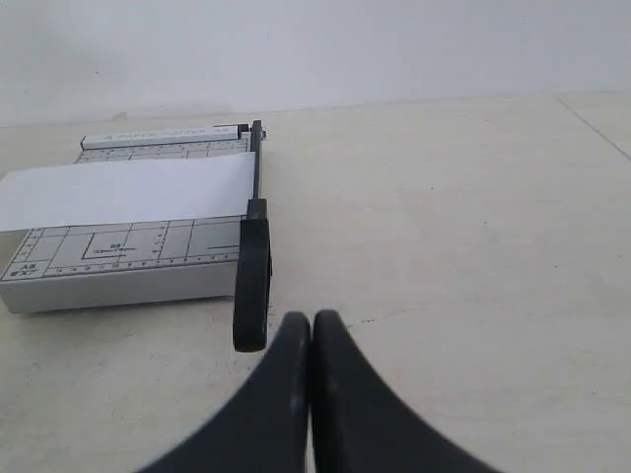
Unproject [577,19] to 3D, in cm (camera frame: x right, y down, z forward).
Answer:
(32.7, -24.5, 61.0)

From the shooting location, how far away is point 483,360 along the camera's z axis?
319mm

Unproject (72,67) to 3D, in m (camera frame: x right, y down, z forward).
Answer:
(-0.305, -0.188, 0.619)

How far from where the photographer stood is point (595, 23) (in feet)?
2.01

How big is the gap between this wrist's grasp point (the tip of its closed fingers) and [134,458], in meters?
0.21

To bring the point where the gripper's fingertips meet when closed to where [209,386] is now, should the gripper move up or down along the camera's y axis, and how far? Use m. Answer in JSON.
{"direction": "down", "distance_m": 0.077}

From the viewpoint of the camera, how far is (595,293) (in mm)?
362

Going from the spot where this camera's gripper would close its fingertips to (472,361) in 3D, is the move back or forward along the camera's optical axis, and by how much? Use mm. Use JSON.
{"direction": "forward", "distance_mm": 198}

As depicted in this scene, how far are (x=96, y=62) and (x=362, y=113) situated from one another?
1.127 ft

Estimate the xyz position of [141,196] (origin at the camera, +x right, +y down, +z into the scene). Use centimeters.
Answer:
(-15.2, -1.7, 43.0)

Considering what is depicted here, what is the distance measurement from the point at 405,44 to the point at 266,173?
258 millimetres

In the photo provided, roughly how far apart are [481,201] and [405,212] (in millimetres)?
75

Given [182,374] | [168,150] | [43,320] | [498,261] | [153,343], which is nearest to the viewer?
[182,374]

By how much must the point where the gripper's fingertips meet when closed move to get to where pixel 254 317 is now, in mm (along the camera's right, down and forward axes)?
(-32, 23, 143)

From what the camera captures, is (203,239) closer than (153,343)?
No

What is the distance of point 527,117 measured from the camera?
23.99 inches

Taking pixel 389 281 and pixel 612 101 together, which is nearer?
pixel 389 281

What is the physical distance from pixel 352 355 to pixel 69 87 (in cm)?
65.9

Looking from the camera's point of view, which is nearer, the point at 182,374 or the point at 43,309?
the point at 182,374

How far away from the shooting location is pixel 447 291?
1.215 feet

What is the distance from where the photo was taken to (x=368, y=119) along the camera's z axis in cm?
62.9

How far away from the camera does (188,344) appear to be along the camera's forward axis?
338mm

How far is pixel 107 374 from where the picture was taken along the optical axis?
321mm

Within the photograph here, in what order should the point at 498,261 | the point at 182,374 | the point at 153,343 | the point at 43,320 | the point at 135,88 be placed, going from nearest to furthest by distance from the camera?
the point at 182,374 < the point at 153,343 < the point at 43,320 < the point at 498,261 < the point at 135,88

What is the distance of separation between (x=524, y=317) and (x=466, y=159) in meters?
0.23

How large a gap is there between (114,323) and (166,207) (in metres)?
0.10

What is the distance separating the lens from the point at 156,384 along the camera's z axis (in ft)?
1.03
